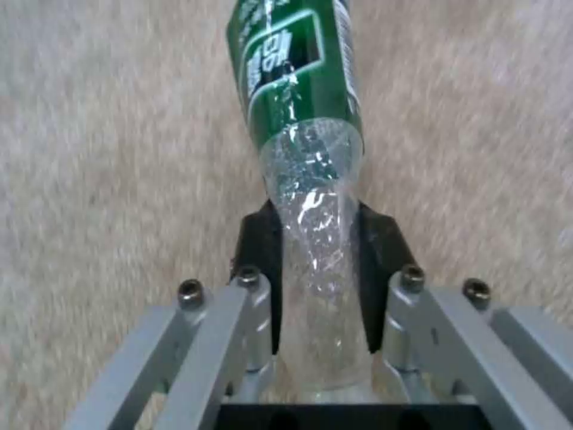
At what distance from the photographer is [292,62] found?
0.111 metres

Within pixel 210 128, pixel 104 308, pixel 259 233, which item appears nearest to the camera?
pixel 259 233

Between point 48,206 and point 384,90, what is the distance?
225mm

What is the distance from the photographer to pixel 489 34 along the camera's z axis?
0.216 m

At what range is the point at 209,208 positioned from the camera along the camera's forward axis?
0.573 ft

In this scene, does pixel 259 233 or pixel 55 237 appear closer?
pixel 259 233

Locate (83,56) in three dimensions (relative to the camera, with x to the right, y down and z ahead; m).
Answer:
(-0.150, -0.089, 0.212)

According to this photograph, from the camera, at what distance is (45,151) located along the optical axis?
188 mm

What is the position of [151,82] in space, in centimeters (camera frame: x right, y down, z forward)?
(-9.5, -7.1, 20.3)

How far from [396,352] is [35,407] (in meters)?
0.171

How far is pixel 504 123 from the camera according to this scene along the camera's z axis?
19.1 cm

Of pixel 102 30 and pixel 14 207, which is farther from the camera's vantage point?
pixel 102 30

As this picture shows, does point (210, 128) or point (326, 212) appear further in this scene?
point (210, 128)

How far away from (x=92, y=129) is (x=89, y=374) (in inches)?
4.66

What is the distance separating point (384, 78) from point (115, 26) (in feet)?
0.671

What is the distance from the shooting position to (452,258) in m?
0.162

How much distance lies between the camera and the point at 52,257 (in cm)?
16.7

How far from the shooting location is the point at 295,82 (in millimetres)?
111

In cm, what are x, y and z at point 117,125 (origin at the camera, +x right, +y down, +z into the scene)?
(-11.4, -4.6, 19.3)

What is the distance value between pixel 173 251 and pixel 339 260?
10.5 centimetres

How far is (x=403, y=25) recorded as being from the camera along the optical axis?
0.220 meters

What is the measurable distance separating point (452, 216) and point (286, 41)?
12.5 centimetres

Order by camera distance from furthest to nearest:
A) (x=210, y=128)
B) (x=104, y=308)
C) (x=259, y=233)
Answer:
(x=210, y=128), (x=104, y=308), (x=259, y=233)
